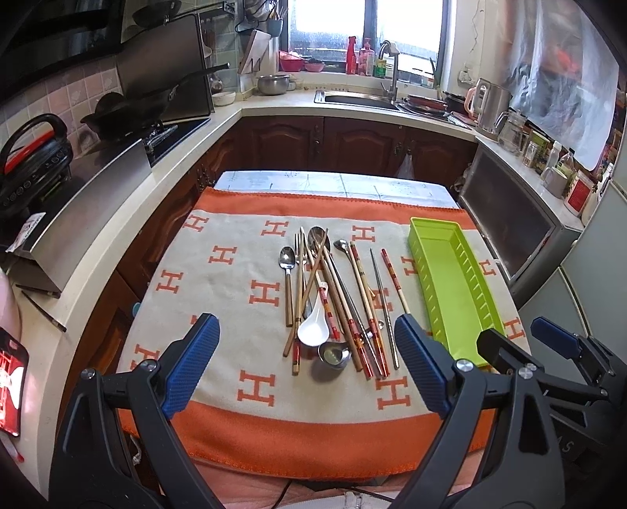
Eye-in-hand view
Operator: Depth-wise, which is further back, the spot at pixel column 170, row 156 or the spot at pixel column 491, row 222? Reply in plain English.
Robot: Looks like the spot at pixel column 491, row 222.
Operator: Depth-wise, which is further back, the spot at pixel column 314, row 280 or the spot at pixel column 288, row 217? Reply in plain English.
Robot: Looks like the spot at pixel column 288, row 217.
Operator: Depth-wise, which is further back, the spot at pixel column 456, row 232 or the spot at pixel column 411, row 416? Reply in plain English.
Robot: Looks like the spot at pixel column 456, row 232.
Operator: The spot at pixel column 126, row 162: less than 60 cm from camera?
Robot: Yep.
Operator: I'd like to know the distance between the spot at pixel column 456, row 232 and the spot at pixel column 288, row 217. [centimetres] Reply in plain English.
Robot: I get 34.0 cm.
